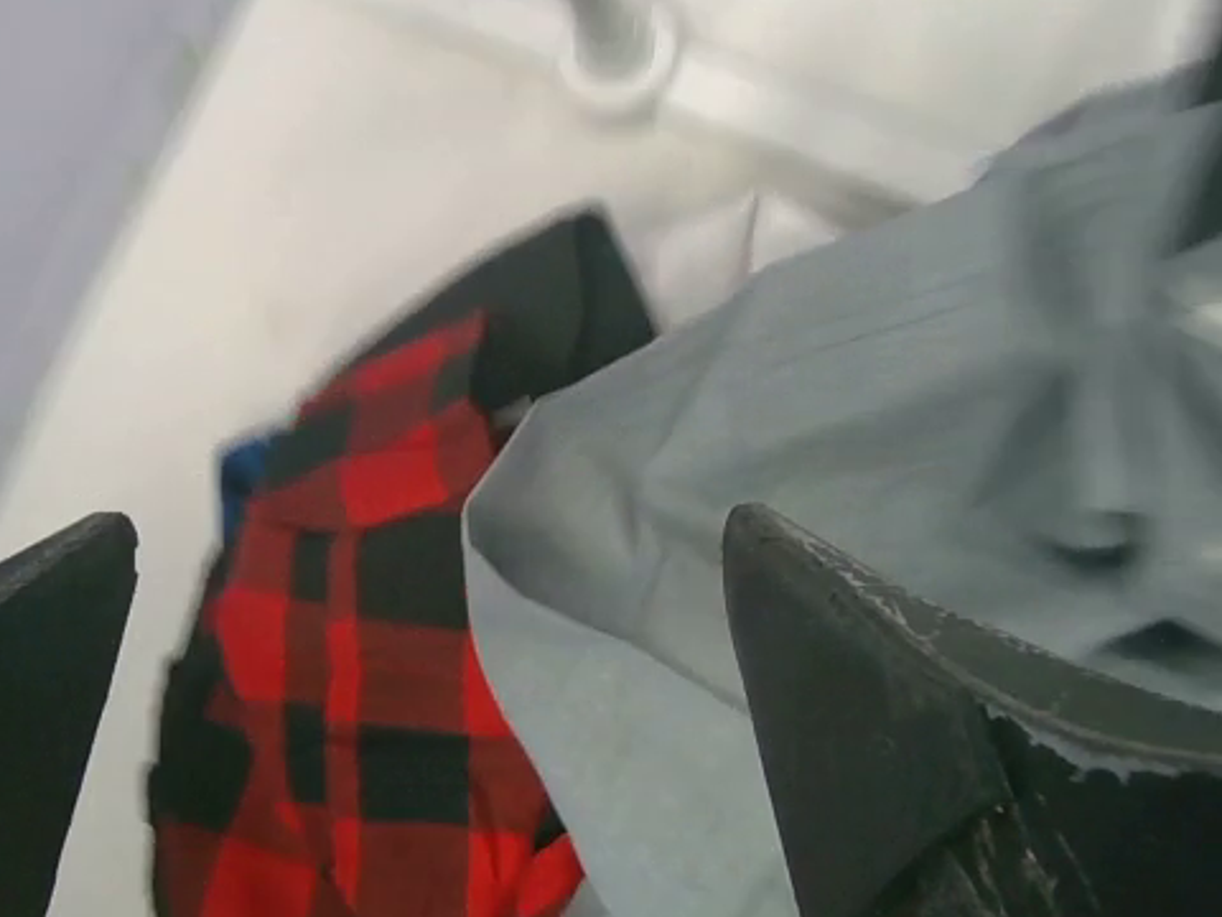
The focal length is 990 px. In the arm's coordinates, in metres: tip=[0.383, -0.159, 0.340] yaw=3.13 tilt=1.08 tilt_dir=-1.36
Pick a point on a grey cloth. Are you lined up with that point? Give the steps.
Grey cloth: pixel (1009, 403)
Going straight down, the gripper lands at: (654, 548)
Error right in the picture ~ 0.097 m
Error up in the picture ~ 0.037 m
Picture right, in the arm's axes = (cos(yaw), sin(yaw)) = (cos(3.13), sin(3.13)) = (-1.000, 0.012)
Picture up, in the arm's axes = (-sin(yaw), cos(yaw)) = (-0.012, -1.000)
Move = error right * picture right + error up * picture up = 0.097 * (-1.000, 0.012) + 0.037 * (-0.012, -1.000) = (-0.097, -0.036) m
Goal = tip + move = (0.383, -0.159) + (-0.097, -0.036) = (0.286, -0.195) m
Length of the move = sqrt((-0.097)**2 + (-0.036)**2) = 0.103 m
Lined up (within 0.02 m)? 0.103 >= 0.02, so no
